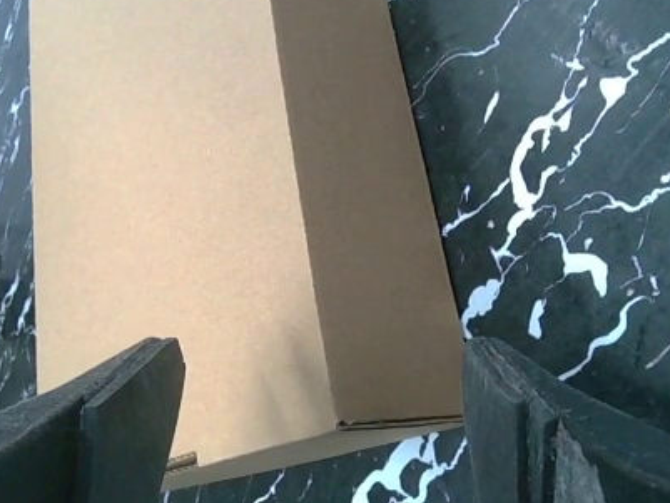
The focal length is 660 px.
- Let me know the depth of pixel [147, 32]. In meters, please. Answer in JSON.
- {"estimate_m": 0.250}
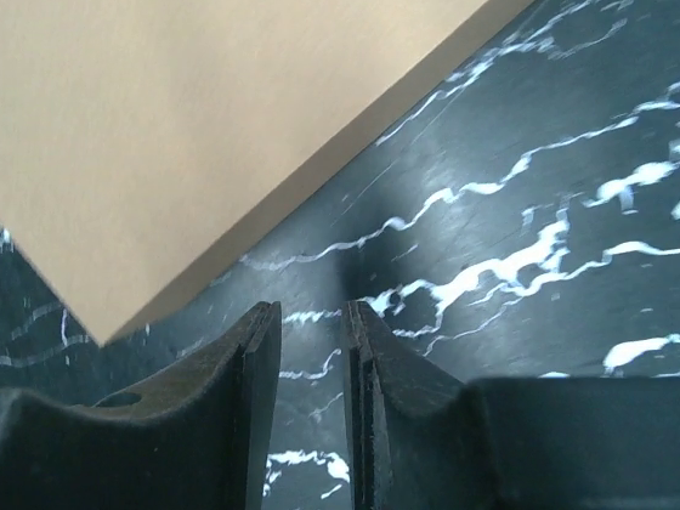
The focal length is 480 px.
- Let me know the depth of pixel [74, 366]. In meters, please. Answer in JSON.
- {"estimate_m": 0.233}
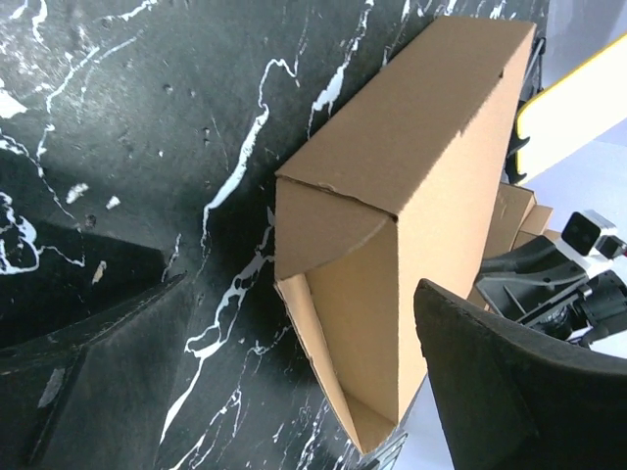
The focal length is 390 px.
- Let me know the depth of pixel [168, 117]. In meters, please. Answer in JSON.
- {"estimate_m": 0.126}
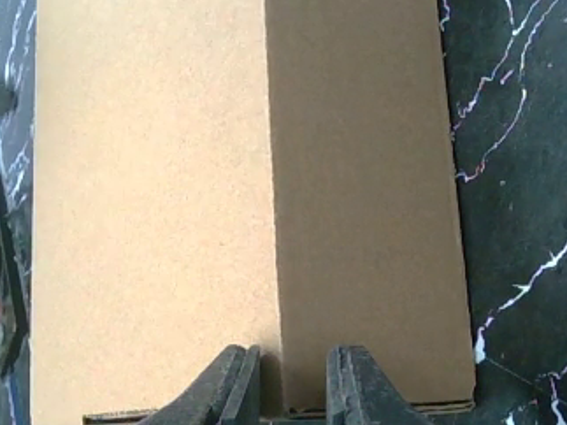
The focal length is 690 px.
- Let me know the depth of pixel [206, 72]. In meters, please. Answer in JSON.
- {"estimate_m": 0.184}
